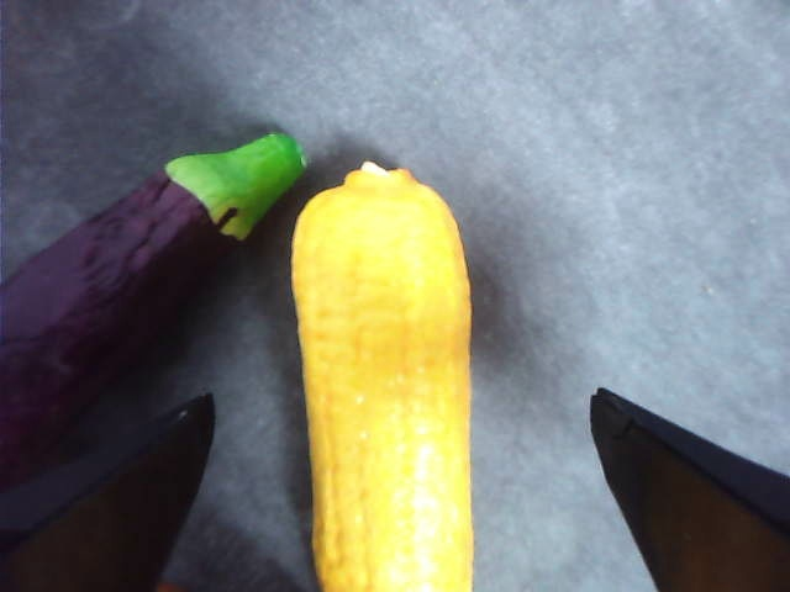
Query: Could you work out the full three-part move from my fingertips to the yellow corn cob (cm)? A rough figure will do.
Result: 0 cm to the left, then 1 cm up, then 0 cm back
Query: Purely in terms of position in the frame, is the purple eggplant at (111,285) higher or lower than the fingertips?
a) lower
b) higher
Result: b)
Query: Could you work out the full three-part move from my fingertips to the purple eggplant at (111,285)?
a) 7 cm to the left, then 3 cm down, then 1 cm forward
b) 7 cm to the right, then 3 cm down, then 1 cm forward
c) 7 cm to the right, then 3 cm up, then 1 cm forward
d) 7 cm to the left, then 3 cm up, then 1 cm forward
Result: d)
